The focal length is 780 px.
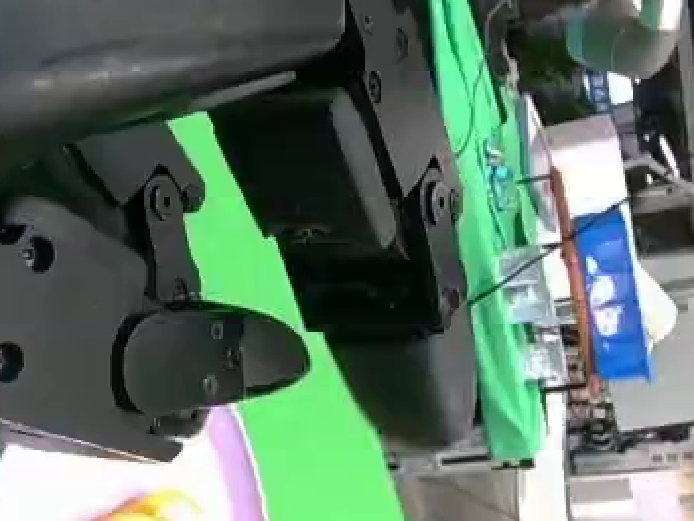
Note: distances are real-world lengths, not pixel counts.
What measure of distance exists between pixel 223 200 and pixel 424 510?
3.203 meters

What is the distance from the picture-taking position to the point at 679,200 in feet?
17.631

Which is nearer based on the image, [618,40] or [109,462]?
[109,462]

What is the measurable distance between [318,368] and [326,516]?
106 mm

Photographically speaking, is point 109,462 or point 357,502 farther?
point 357,502

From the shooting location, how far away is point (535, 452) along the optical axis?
1.056m

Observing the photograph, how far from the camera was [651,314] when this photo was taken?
109.9 centimetres

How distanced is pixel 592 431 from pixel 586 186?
3.954 meters

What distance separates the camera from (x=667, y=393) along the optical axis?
135.9 cm

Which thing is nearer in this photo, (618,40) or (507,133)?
(507,133)

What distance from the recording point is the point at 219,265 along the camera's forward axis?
456mm

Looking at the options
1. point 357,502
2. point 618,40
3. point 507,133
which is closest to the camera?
point 357,502

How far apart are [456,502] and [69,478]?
3.314 metres

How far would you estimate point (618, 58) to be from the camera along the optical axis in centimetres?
155.9

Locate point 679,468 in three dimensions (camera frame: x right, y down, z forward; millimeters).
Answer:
(2359, 1486, 5454)

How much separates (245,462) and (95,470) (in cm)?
9.1

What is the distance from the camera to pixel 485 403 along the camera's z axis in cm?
102.9

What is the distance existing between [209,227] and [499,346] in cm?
63.1

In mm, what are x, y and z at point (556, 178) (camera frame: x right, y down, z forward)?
(349, -137, 1291)

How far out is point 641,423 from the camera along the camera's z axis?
4.341 feet

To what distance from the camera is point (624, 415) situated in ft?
4.439

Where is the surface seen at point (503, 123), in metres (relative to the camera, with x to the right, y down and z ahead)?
(0.246, -0.216, 1.220)

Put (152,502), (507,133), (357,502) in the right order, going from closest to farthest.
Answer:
1. (152,502)
2. (357,502)
3. (507,133)
